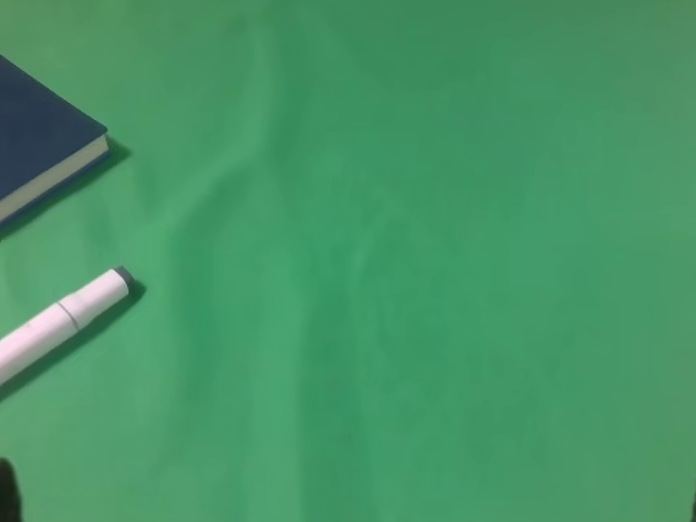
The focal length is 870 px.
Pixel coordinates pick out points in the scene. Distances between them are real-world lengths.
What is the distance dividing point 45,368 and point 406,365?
17.4 centimetres

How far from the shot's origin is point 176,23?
611mm

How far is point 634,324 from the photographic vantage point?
0.43 meters

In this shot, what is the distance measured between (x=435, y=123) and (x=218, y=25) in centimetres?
18.1

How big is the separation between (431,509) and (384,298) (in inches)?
4.52

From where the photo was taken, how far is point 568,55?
57.2 cm

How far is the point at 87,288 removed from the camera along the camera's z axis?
43.1 centimetres

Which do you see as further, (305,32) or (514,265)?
(305,32)

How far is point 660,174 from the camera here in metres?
0.50

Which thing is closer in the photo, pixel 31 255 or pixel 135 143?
pixel 31 255

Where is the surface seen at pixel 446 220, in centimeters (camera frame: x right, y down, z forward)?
(5.4, -2.2, 47.6)

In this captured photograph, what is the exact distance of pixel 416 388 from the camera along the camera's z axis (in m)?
0.40

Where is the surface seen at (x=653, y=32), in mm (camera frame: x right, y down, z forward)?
(201, -150, 586)

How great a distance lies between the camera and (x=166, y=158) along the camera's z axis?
517mm

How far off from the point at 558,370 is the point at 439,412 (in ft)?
0.20

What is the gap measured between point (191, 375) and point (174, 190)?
0.13 metres

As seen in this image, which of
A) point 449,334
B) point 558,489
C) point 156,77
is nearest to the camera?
point 558,489

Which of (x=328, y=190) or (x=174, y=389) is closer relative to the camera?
(x=174, y=389)

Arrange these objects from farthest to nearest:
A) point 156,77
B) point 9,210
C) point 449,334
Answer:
point 156,77 > point 9,210 > point 449,334

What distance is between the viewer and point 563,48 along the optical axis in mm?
578

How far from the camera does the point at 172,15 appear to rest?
618 millimetres

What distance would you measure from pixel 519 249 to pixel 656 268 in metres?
0.07

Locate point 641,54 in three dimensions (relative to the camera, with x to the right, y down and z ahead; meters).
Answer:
(0.188, -0.132, 0.570)
